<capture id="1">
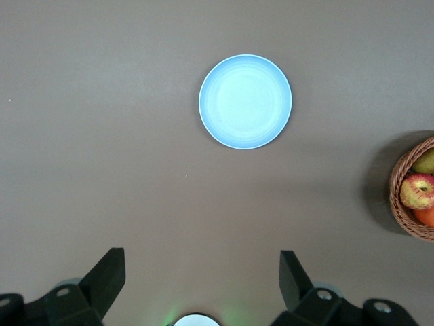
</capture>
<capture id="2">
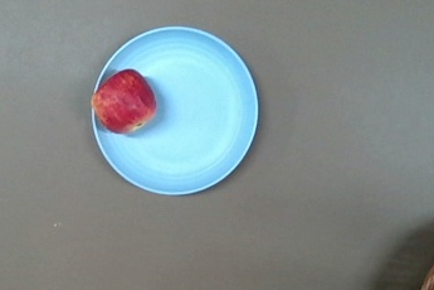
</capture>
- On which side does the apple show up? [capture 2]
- left
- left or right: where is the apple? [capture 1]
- right
